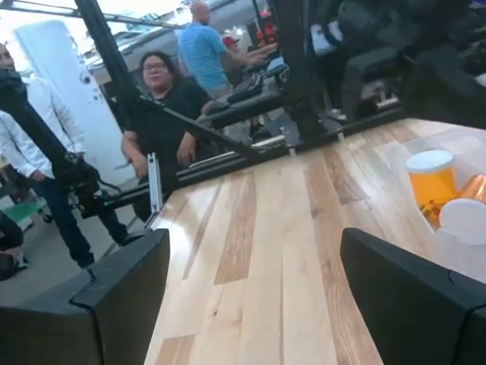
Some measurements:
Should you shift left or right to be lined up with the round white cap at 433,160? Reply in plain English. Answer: Relative to the end effector, the round white cap at 433,160 falls on the right.
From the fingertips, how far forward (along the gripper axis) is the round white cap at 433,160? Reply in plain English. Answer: Along the tool axis, the round white cap at 433,160 sits beyond the tool tip by 23.0 centimetres.
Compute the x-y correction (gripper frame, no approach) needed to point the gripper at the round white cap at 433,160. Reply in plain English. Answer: To center the round white cap at 433,160 on the tool axis, the gripper moves 20.4 centimetres to the right and 4.0 centimetres down.
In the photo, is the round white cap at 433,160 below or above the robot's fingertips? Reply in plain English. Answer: The round white cap at 433,160 appears above the robot's fingertips in the photo.
